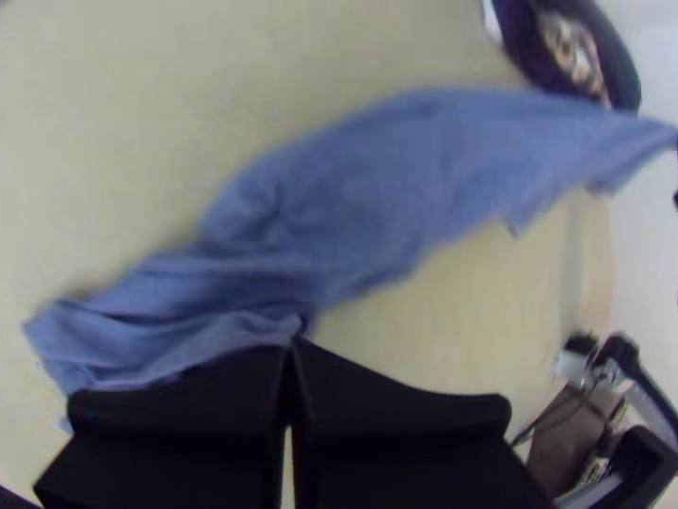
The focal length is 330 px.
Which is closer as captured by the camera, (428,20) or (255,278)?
(255,278)

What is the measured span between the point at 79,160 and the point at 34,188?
44 mm

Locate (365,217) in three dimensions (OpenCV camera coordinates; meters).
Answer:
(0.021, -0.029, 0.252)

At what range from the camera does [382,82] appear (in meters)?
0.267

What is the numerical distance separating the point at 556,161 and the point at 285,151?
0.382 m

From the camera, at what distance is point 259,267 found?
213 mm

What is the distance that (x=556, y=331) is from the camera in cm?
41.9

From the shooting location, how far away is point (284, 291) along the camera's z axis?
0.225 m

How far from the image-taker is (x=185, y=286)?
7.51 inches

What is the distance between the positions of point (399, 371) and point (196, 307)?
0.636 feet

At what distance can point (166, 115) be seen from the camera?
0.196 meters

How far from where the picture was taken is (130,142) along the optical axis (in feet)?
0.614

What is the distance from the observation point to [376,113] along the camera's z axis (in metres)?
0.259

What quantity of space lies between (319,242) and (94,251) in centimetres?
16.5

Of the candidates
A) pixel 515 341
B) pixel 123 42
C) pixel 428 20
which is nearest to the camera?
pixel 123 42

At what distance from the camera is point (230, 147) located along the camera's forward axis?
8.57 inches

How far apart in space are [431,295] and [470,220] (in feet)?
0.280

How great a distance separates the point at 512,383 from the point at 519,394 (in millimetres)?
39

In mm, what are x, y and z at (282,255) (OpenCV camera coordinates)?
(-38, 1, 222)

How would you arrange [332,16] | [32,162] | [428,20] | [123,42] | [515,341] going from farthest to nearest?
[515,341] > [428,20] > [332,16] > [123,42] > [32,162]

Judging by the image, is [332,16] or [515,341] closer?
[332,16]

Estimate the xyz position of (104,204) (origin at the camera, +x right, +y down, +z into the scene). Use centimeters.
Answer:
(-16.2, -3.7, 18.2)
